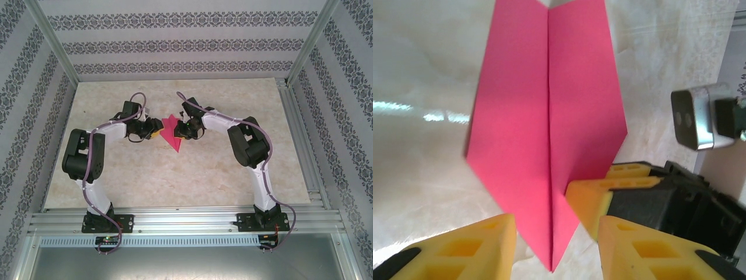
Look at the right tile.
Tell me if the silver block seen at (696,116) is further right than the fingers. (yes/no) yes
To aim at the silver block seen at (696,116), must I shift up or down in what my camera sees? up
Is the silver block seen at (696,116) still farther away than 4.4 inches along the line the tool tip is pointing? (yes/no) no
